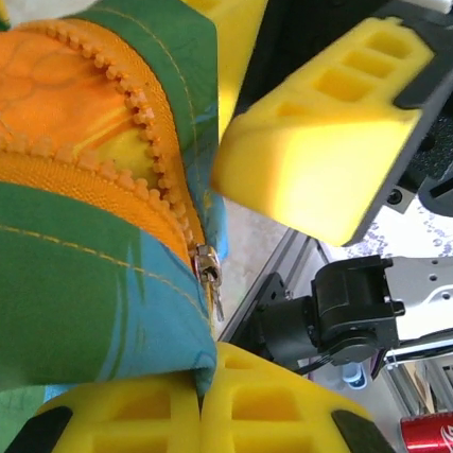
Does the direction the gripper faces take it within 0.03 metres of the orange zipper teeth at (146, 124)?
No
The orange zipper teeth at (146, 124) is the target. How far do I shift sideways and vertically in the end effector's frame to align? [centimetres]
Move 1.0 centimetres to the left and 5.3 centimetres up.
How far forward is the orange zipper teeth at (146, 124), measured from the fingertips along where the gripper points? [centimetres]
Roughly 0.7 centimetres ahead of the tips.
